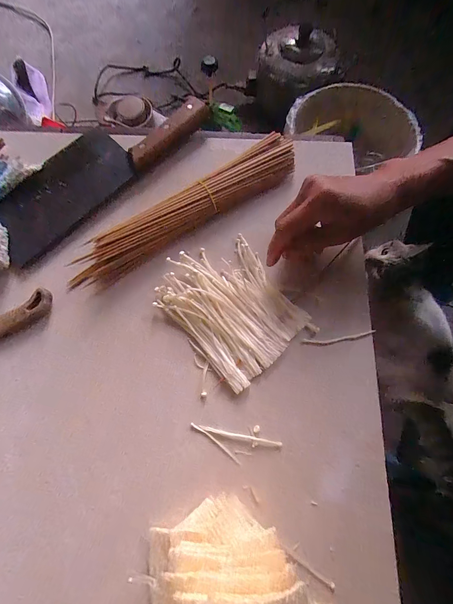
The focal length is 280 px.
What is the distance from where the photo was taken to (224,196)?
316mm

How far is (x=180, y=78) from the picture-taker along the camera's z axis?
2.937 feet

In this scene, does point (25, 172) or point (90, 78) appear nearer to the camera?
point (25, 172)

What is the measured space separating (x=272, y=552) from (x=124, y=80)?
3.907ft

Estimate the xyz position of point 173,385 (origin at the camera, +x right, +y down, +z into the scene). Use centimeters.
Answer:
(-5.4, 8.6, 28.7)

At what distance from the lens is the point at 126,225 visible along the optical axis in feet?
0.96

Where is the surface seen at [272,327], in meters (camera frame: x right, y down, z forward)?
(0.048, 0.027, 0.292)

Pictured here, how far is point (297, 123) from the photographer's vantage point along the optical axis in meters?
0.62

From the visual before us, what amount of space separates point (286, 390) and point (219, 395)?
0.07 metres

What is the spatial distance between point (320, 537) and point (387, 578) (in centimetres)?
6.4

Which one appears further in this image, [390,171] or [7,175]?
[7,175]

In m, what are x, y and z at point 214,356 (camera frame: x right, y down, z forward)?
(-0.012, 0.056, 0.285)

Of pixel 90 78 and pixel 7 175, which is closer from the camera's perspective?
pixel 7 175

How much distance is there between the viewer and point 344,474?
0.26m

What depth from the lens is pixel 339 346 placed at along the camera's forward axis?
29.7cm

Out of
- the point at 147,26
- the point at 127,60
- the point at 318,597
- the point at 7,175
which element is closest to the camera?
the point at 318,597

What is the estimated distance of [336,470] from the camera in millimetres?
264

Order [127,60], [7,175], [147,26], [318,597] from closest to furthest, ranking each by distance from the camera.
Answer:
1. [318,597]
2. [7,175]
3. [147,26]
4. [127,60]

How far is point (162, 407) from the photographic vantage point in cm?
28.2

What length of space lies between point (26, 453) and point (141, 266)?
0.21 metres

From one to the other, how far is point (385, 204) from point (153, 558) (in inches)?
14.54

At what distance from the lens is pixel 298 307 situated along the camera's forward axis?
0.983 ft

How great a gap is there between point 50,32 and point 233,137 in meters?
0.95
